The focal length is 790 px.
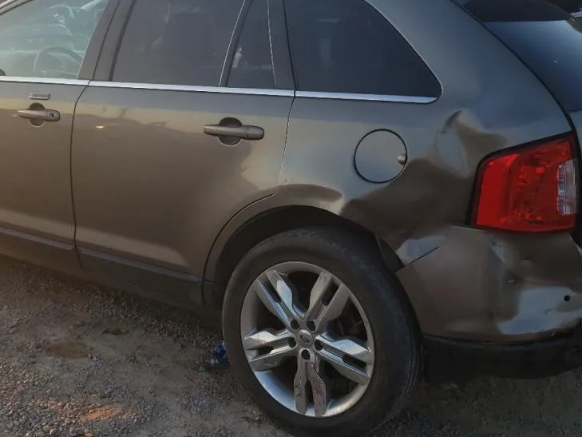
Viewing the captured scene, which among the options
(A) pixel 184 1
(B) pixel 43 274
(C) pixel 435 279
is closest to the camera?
(C) pixel 435 279

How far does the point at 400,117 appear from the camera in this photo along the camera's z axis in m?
2.74

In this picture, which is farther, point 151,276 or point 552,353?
point 151,276

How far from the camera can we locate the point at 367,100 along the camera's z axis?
284cm

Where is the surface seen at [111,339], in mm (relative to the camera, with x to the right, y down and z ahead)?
(-899, 606, 3936)

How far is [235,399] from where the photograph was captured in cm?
342

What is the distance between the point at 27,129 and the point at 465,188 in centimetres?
217

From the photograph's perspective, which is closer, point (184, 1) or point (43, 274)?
point (184, 1)

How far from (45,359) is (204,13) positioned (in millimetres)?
1767

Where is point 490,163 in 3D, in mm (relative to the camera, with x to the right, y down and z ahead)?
(635, -178, 2587)

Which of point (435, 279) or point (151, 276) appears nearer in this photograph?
point (435, 279)

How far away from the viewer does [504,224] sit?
260cm

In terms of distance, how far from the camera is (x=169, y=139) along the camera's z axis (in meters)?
3.24

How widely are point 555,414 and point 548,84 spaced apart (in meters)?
1.47

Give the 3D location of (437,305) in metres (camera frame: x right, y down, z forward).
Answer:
(0.49, 0.29, 2.72)

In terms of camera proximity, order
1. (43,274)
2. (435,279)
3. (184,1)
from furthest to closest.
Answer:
(43,274) → (184,1) → (435,279)

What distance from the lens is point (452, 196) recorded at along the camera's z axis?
263 centimetres

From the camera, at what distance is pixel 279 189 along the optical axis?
9.66ft

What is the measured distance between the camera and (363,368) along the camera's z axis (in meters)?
2.90

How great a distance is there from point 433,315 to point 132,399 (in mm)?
1389

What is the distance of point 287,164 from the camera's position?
9.61 ft

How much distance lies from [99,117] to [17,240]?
0.91 meters

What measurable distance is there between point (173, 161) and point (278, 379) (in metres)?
0.97
